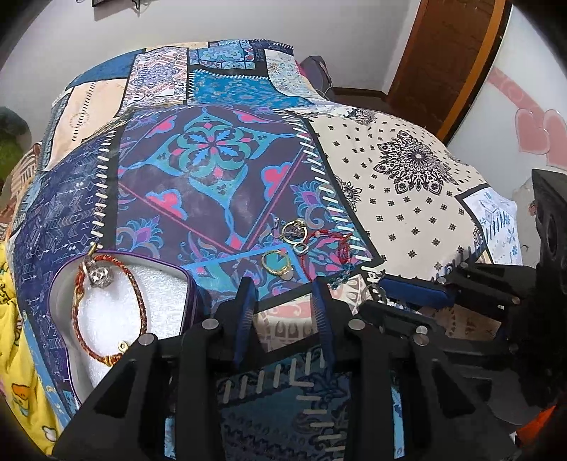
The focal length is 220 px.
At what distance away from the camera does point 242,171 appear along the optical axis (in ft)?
0.568

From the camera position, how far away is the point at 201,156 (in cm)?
16.9

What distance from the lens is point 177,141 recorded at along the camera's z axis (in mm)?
170

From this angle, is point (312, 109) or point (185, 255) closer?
point (185, 255)

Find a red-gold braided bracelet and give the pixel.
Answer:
[140,305]

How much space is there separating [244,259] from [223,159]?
8.6cm

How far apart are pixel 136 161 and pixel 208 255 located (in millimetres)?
114

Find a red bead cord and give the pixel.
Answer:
(329, 245)

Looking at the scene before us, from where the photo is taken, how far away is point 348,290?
0.145 metres

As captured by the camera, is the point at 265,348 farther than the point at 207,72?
No

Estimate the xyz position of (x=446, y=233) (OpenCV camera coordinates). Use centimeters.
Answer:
(13.9, 0.5, 15.0)

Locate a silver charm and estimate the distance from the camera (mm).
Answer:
[100,276], 90 mm

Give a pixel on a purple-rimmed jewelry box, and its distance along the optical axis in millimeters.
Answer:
[106,305], 86 millimeters

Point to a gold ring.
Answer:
(278, 262)

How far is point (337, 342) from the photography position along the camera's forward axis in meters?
0.070

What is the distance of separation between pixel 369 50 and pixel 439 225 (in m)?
1.931

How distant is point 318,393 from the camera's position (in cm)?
9.8

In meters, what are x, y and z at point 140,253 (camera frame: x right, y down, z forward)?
(-0.102, 0.017, 0.129)

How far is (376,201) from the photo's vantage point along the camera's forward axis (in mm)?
197

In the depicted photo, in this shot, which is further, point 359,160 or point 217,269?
point 359,160

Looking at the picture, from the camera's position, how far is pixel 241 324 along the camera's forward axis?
8.3cm

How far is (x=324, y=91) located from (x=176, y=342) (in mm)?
1457
